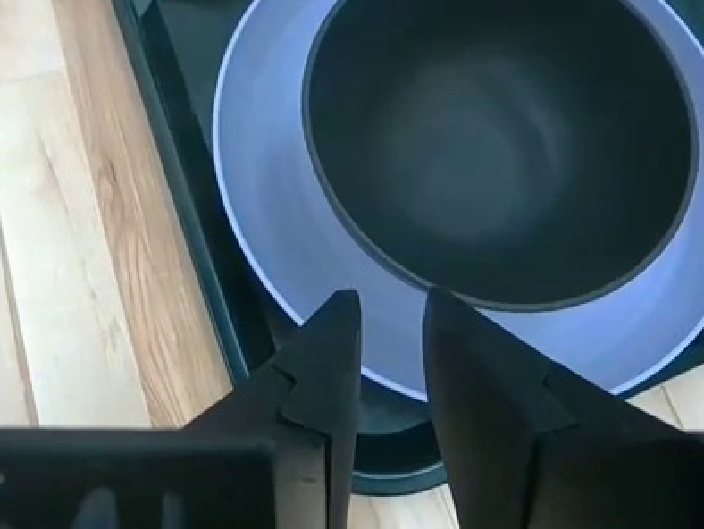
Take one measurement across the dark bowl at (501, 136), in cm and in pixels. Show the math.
Physical span ≈ 14.9 cm
Edges: (307, 60), (689, 191)
Apparent span = √((689 - 307)² + (191 - 60)²) = 404 px
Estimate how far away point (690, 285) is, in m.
0.26
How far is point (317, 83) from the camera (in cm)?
21.6
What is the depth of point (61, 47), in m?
0.30
